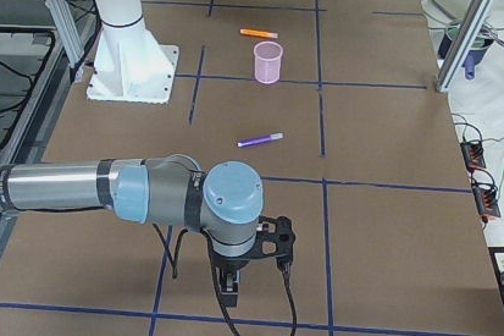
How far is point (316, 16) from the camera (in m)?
1.684
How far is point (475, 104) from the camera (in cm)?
156.0
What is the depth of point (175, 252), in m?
1.107
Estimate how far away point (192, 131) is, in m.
1.347
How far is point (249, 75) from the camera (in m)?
1.490
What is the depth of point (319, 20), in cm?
166.3
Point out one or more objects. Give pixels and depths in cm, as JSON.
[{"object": "blue saucepan with lid", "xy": [483, 38], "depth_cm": 162.1}]
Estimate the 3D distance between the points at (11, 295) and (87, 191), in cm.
51.1
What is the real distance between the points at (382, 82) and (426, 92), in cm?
14.0
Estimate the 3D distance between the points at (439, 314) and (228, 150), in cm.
68.6
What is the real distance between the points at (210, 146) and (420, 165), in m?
0.600
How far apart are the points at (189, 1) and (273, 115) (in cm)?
66.6
